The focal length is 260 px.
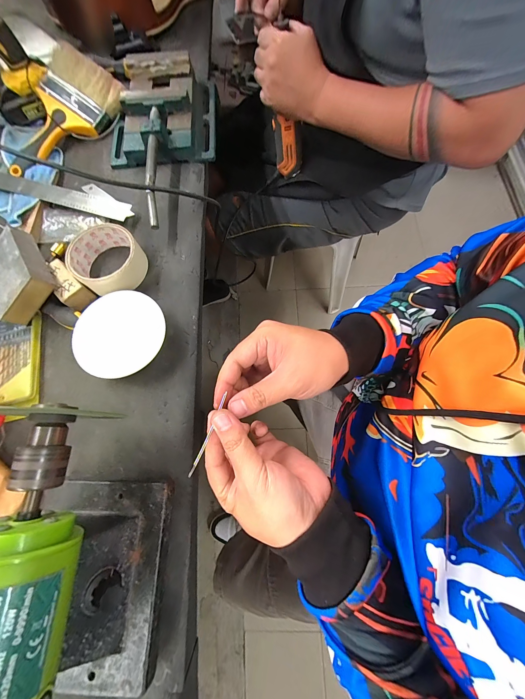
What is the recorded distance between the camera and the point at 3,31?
1.235 feet

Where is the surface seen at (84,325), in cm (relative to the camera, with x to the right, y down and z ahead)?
(-20.6, -2.8, 30.4)

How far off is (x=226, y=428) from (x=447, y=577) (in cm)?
17.6

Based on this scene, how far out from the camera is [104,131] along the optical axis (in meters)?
0.435

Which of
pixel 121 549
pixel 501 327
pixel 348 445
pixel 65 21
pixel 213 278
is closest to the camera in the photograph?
pixel 501 327

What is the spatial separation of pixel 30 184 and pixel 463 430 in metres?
0.612

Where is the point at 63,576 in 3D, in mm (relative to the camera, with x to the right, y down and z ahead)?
(-132, 151, 175)

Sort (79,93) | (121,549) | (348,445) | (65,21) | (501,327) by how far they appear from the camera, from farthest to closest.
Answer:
1. (65,21)
2. (79,93)
3. (348,445)
4. (121,549)
5. (501,327)

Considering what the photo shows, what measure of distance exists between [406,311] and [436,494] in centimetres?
17.0

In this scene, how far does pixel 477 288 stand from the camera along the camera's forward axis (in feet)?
0.878

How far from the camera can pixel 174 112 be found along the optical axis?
0.404 metres

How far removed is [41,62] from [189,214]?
0.359 m

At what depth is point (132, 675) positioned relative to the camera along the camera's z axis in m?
0.209

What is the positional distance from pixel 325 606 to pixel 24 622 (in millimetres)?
190

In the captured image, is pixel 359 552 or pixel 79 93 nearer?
pixel 359 552

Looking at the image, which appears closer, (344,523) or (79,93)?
(344,523)

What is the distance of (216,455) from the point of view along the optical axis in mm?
220

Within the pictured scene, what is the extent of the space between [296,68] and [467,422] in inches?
22.03

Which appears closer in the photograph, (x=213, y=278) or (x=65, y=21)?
(x=65, y=21)

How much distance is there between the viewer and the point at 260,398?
21.9 centimetres

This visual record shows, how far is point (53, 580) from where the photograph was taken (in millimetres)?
169

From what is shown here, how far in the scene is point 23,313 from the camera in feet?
1.016

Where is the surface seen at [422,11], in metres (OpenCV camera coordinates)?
(0.201, -0.425, 0.331)
